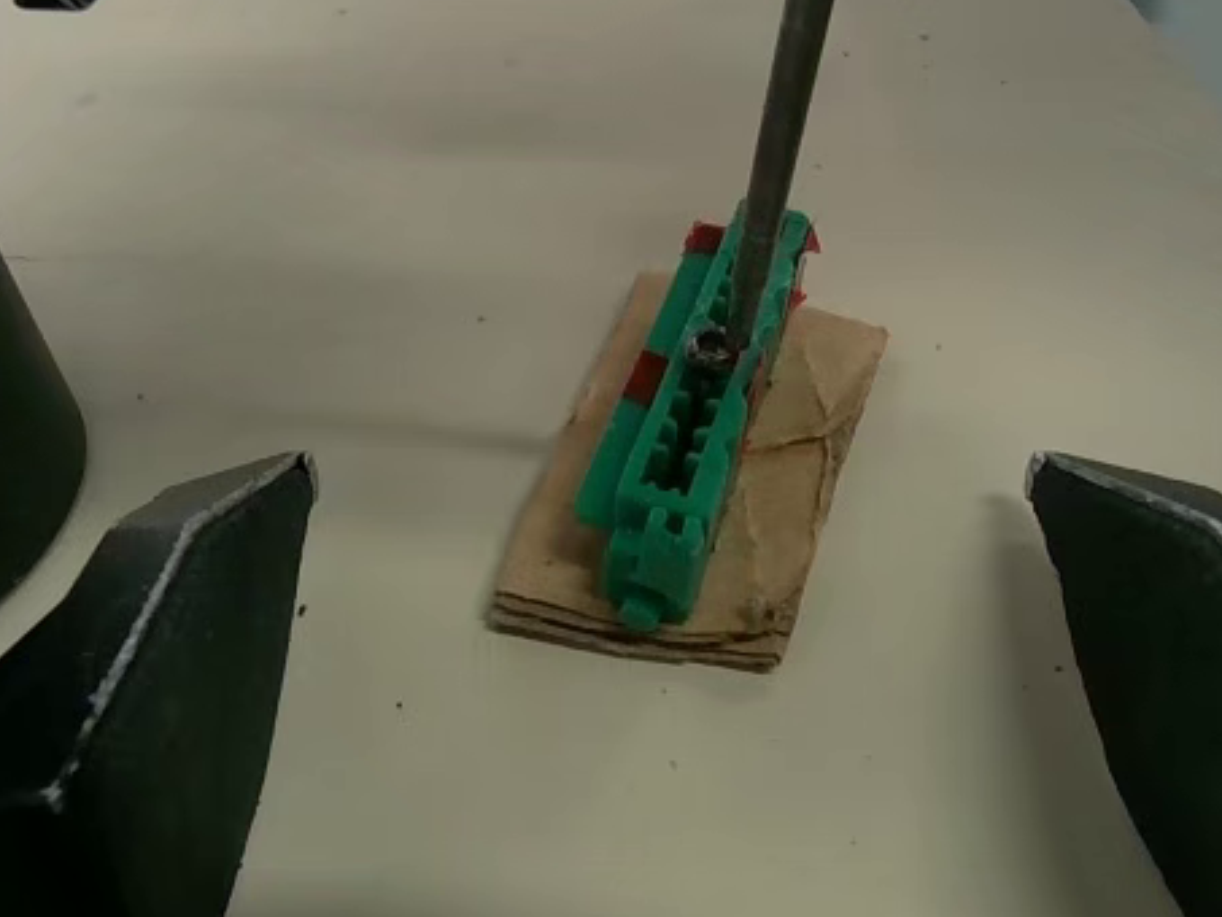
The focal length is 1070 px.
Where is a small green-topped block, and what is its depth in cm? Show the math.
Pixel: (659, 478)
Endpoints: (626, 391), (746, 431)
Size in pixels = √((746 - 626)² + (431 - 391)²) = 126 px
Actual size ≈ 1.2 cm
Distance from the camera = focal length × actual size / size in pixels = 1070 × 1.2 / 126 = 10.2 cm
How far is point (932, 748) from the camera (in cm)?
9.1
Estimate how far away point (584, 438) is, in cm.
11.0
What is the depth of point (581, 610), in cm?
9.6
